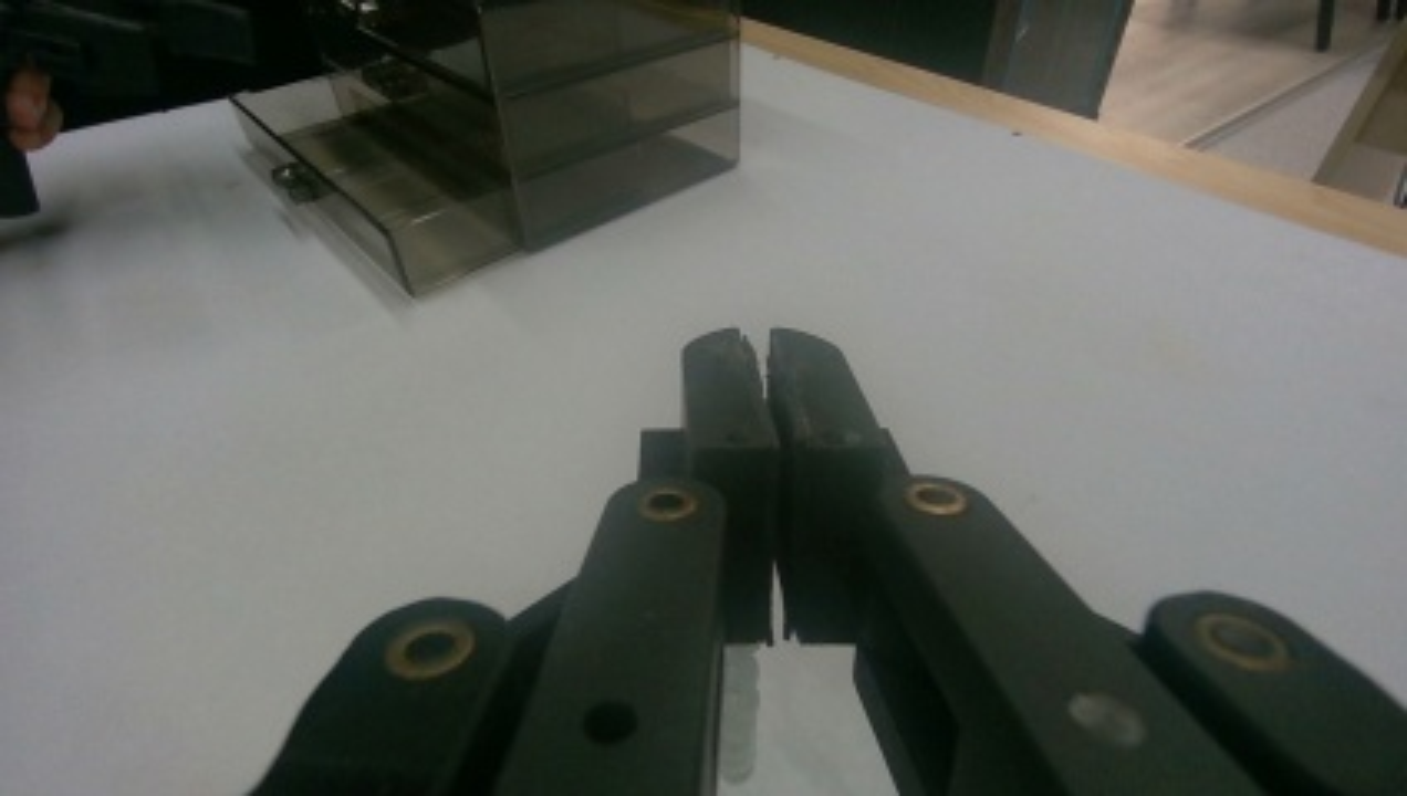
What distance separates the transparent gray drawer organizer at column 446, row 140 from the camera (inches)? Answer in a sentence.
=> As far as I can tell, the transparent gray drawer organizer at column 446, row 140 is 13.5in from the camera.
